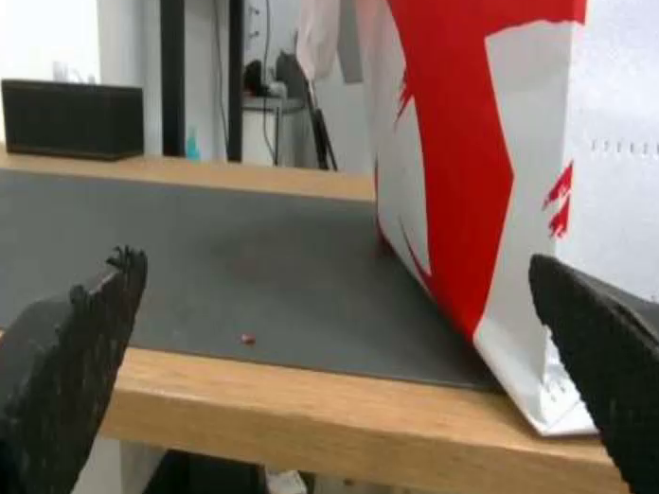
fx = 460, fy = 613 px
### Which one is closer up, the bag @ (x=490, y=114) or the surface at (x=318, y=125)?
the bag @ (x=490, y=114)

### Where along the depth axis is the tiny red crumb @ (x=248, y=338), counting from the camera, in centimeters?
28.6 cm

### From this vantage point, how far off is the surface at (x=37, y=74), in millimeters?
894 mm

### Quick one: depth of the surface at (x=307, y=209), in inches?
22.7 in

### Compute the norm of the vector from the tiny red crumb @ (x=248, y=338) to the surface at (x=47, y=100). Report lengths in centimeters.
69.1 cm

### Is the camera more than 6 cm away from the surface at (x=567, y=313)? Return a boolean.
true

